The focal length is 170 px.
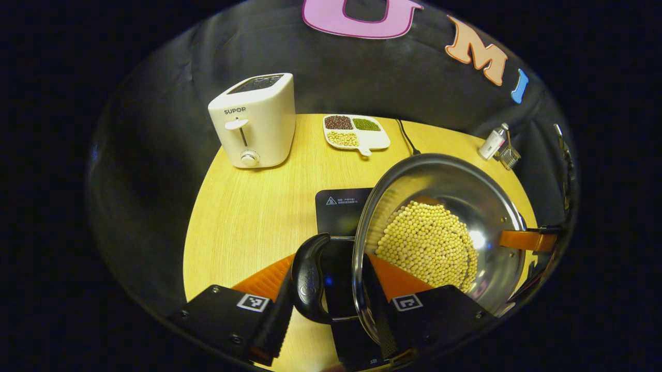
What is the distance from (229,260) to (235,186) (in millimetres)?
158

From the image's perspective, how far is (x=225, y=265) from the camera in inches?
7.53

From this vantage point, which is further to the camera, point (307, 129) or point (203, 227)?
point (307, 129)

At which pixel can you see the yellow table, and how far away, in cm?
(248, 217), 24.6 cm

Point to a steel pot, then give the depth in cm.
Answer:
(455,191), 19.6 cm

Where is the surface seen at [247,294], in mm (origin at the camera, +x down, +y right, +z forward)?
(68, -47, 66)

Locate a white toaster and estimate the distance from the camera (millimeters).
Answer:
(253,121), 216 millimeters

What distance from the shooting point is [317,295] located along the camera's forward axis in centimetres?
9.1

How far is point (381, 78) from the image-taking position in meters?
0.355

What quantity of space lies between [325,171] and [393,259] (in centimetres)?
21.4

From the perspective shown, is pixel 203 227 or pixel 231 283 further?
pixel 203 227

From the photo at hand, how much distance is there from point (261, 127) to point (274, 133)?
0.028 meters

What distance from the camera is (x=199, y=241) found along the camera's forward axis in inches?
8.07

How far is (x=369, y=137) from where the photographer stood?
371mm

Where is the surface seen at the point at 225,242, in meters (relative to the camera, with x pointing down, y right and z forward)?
(0.099, -0.171, 0.214)

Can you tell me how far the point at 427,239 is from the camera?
18.0cm

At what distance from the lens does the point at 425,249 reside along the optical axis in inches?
6.79

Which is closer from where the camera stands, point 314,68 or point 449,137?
point 314,68

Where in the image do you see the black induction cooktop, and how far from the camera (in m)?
(339,203), 0.222 m

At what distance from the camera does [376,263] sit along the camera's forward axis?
11.8cm

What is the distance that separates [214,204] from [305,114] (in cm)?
37.2
